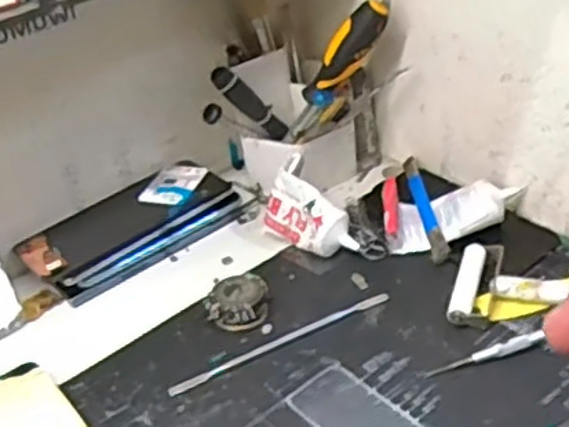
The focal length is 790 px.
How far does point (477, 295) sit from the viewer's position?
1.818ft

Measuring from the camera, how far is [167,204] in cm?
65.6

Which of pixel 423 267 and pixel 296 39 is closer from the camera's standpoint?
pixel 423 267

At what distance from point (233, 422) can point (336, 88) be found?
0.294m

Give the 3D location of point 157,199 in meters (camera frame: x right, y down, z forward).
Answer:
(-0.105, -0.012, 0.663)

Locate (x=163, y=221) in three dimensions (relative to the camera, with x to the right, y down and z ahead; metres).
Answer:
(-0.097, 0.006, 0.641)

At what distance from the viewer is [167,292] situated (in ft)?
2.006

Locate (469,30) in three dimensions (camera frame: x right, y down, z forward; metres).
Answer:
(0.137, -0.136, 0.586)

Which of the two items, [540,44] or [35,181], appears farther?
[35,181]

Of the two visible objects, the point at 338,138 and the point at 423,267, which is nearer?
the point at 423,267

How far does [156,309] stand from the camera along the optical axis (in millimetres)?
596

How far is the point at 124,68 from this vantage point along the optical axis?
65.5cm

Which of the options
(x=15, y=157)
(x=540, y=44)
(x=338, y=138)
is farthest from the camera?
(x=338, y=138)

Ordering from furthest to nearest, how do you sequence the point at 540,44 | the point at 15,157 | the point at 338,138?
1. the point at 338,138
2. the point at 15,157
3. the point at 540,44

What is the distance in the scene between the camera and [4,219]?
0.619 metres

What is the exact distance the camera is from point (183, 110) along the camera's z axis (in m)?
0.695

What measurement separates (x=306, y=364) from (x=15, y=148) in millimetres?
278

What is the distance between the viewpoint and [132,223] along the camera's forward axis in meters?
0.642

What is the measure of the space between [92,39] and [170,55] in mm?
70

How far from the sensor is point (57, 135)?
632 millimetres

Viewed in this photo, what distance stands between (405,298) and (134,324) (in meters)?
0.198

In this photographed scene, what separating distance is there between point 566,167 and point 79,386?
0.378 meters

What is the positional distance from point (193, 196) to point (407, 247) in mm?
182
